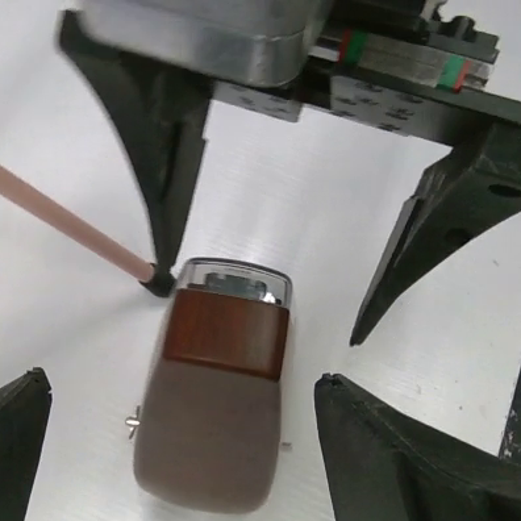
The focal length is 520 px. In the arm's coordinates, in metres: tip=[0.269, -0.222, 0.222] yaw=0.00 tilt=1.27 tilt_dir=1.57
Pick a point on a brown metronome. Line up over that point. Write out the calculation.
Brown metronome: pixel (209, 415)
Where the gripper would land: (187, 409)
Offset right in the picture: about 0.007 m
Offset up in the picture: about -0.001 m
Picture right, in the arm's axes = (cos(yaw), sin(yaw)) = (cos(0.00), sin(0.00)) = (1.000, 0.000)
Picture up, in the arm's axes = (-sin(yaw), cos(yaw)) = (0.000, 1.000)
Move = offset right * picture right + offset up * picture up = 0.007 * (1.000, 0.000) + (-0.001) * (0.000, 1.000) = (0.007, -0.001) m
Goal = tip + move = (0.269, -0.222) + (0.007, -0.001) = (0.276, -0.223) m
Distance to move = sqrt(0.007^2 + (-0.001)^2) = 0.007 m
Lined up already (within 0.02 m)? 0.007 < 0.02, so yes
